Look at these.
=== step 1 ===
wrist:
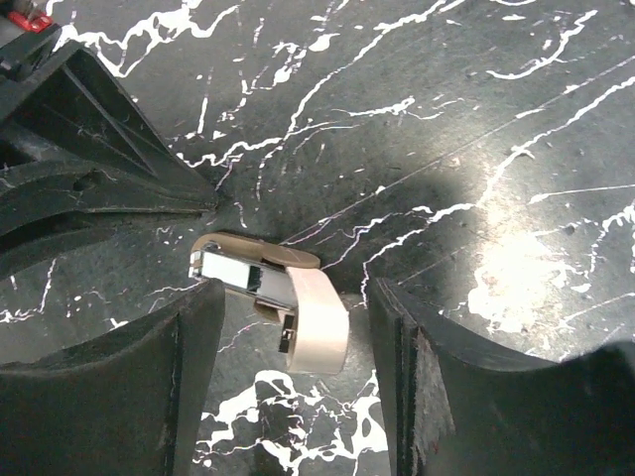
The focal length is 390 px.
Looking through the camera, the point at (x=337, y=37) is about 16.9 cm away.
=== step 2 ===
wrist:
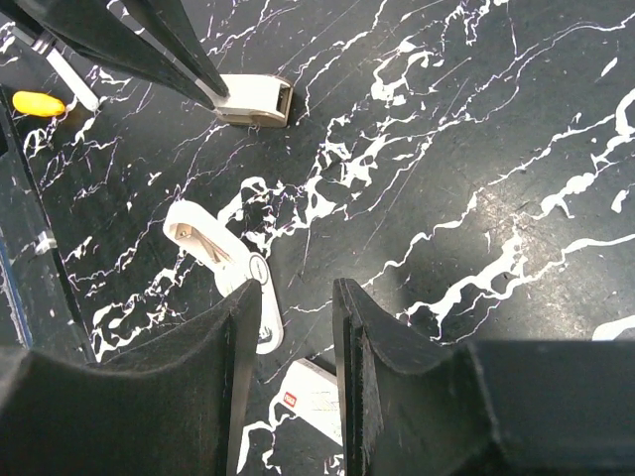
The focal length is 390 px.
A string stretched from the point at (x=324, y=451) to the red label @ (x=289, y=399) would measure 4.4 cm.
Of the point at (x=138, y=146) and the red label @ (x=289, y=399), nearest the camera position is the red label @ (x=289, y=399).
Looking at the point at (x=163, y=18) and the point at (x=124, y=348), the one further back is the point at (x=124, y=348).
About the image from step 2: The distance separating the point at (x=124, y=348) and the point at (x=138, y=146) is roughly 16.9 cm.
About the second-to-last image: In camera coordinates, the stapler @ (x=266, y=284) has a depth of 15.5 cm.
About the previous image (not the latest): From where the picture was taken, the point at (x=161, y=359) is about 8.1 cm away.
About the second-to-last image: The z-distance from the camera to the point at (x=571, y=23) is 14.5 cm.
